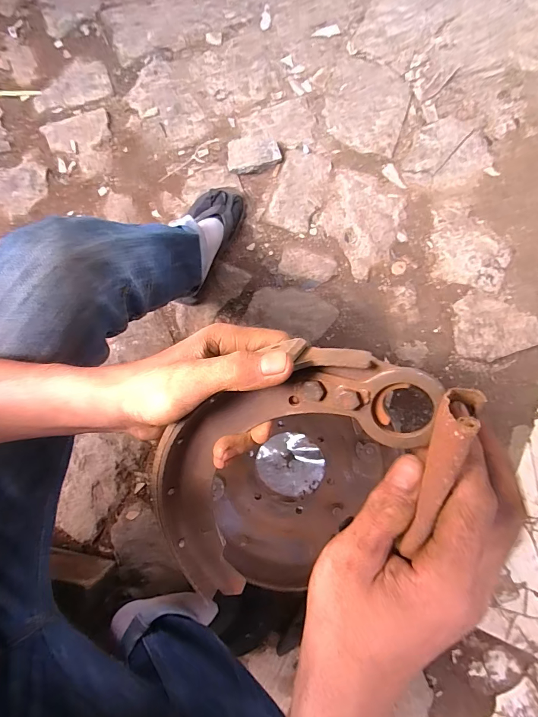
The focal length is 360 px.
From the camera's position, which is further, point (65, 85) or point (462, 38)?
point (462, 38)

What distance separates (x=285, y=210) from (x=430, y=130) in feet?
1.20

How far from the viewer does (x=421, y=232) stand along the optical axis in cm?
77.6

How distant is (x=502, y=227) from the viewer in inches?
31.18

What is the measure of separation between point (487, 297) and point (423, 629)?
0.70 m

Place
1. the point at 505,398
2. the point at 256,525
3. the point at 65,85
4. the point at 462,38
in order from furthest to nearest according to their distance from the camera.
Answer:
1. the point at 462,38
2. the point at 65,85
3. the point at 505,398
4. the point at 256,525

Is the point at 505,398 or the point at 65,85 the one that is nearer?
the point at 505,398

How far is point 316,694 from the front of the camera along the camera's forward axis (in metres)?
0.17

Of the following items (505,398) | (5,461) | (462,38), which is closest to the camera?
(5,461)

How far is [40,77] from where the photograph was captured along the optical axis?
820 mm

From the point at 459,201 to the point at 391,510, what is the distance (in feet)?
2.65

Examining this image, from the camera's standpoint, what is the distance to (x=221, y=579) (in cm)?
27.5

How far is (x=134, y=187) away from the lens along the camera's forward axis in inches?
30.02

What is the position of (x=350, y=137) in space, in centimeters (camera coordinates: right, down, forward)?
(16.2, -45.4, 81.6)

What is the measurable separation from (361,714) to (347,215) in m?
0.75

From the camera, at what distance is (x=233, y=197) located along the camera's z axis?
719mm

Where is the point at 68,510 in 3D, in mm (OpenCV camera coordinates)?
(-348, 265, 583)

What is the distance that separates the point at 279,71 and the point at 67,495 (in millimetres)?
967

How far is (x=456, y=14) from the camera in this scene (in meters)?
0.92

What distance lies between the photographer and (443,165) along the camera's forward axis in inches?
32.00

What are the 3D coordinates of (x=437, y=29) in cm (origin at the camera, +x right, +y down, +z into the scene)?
(36.6, -71.9, 90.0)

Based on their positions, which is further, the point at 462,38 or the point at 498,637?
the point at 462,38

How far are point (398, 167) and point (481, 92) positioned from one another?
28.3cm
